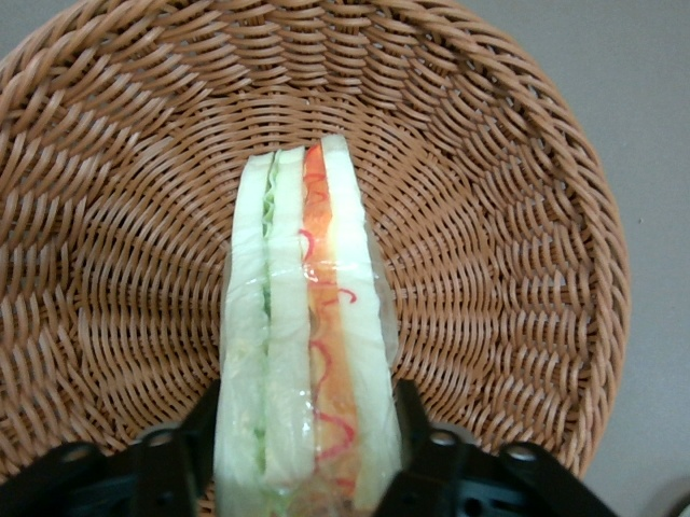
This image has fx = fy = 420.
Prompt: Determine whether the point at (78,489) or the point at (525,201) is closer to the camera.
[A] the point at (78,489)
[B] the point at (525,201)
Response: A

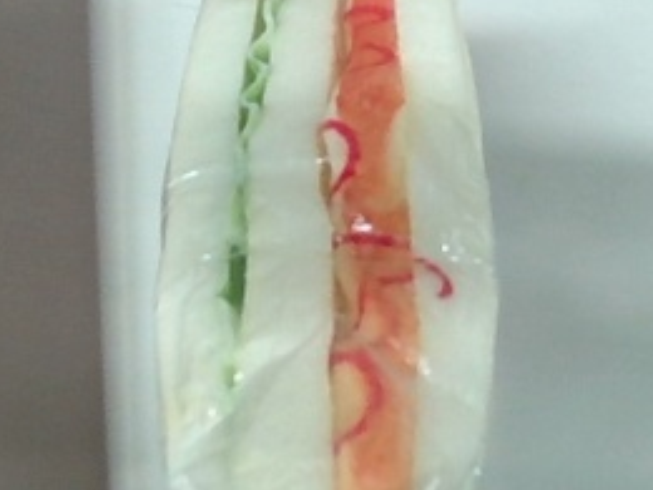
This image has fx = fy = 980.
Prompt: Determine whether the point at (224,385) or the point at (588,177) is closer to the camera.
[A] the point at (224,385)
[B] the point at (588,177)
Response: A

